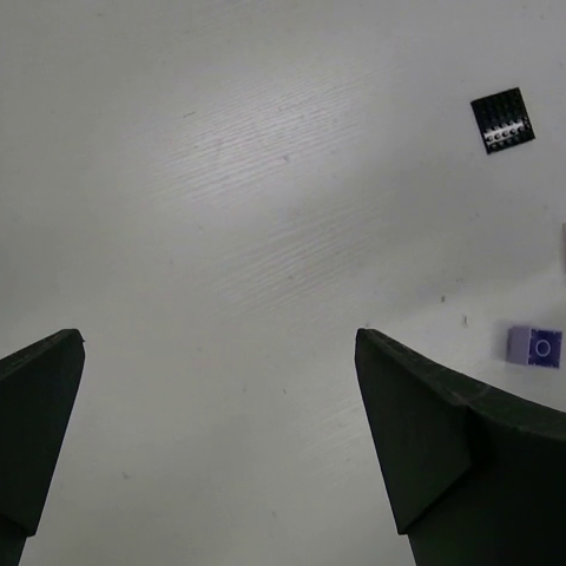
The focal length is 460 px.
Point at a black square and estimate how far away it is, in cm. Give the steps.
Position in the image: (501, 112)
Edge pixels: (494, 95), (511, 146)
Apparent span = sqrt((511 - 494)**2 + (146 - 95)**2) = 54 px
True span ~ 4.7 cm
Distance from the camera = focal length * true span / apparent span = 460 * 4.7 / 54 = 40.0 cm
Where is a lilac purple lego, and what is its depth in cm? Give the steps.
Position in the image: (532, 347)
Edge pixels: (532, 364), (536, 328)
Apparent span = sqrt((536 - 532)**2 + (364 - 328)**2) = 36 px
True span ~ 3.0 cm
Distance from the camera = focal length * true span / apparent span = 460 * 3.0 / 36 = 38.3 cm
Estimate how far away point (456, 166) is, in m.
0.388
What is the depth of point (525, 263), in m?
0.396
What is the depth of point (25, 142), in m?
0.333
